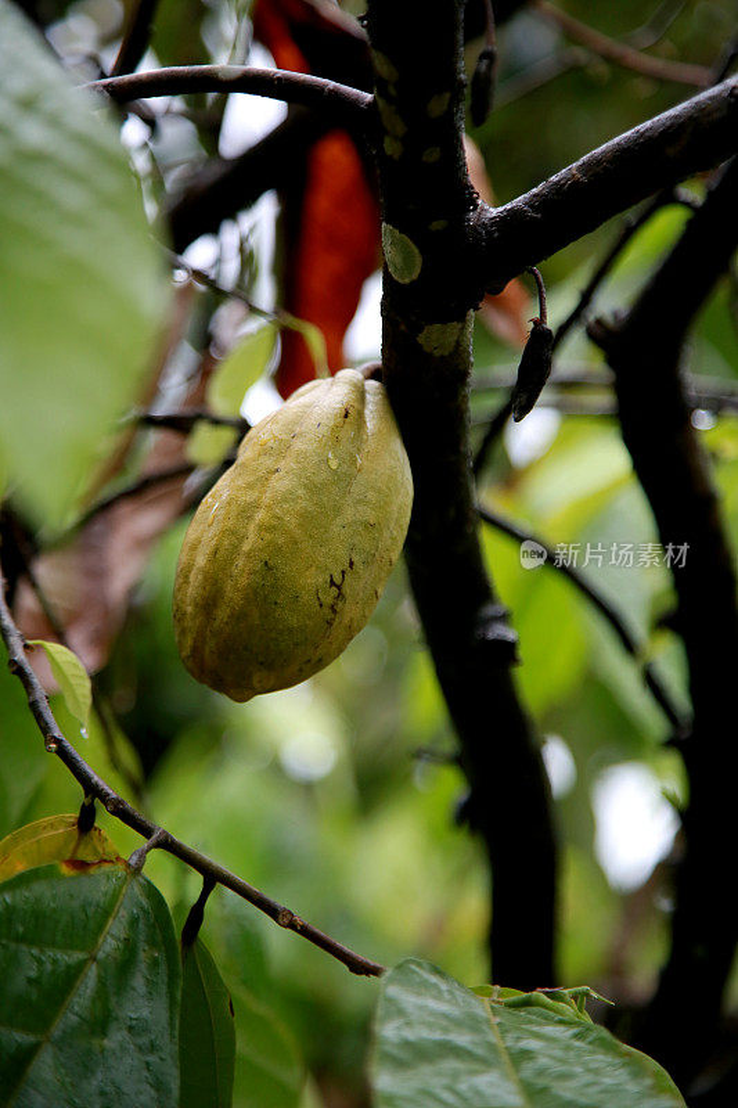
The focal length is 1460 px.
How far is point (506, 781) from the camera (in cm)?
90.7
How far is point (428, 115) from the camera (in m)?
0.615
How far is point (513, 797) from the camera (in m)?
0.915
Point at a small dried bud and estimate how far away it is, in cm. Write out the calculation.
Location: (532, 370)
Edge pixels: (518, 423), (544, 324)
Size in pixels = sqrt((544 - 518)^2 + (423 - 324)^2) = 102 px
Physical size: about 4.6 cm
Depth = focal length * physical size / size in pixels = 1460 * 4.6 / 102 = 65.8 cm
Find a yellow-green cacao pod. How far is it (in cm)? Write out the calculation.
Location: (294, 539)
Edge pixels: (219, 691), (374, 381)
Size in pixels = sqrt((374 - 219)^2 + (691 - 381)^2) = 347 px
Physical size: about 16.1 cm
Depth = focal length * physical size / size in pixels = 1460 * 16.1 / 347 = 67.7 cm
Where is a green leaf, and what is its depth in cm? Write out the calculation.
Location: (68, 677)
Edge pixels: (45, 639), (89, 720)
Size in pixels = sqrt((89 - 45)^2 + (720 - 639)^2) = 92 px
Physical size: about 4.7 cm
Depth = focal length * physical size / size in pixels = 1460 * 4.7 / 92 = 74.6 cm
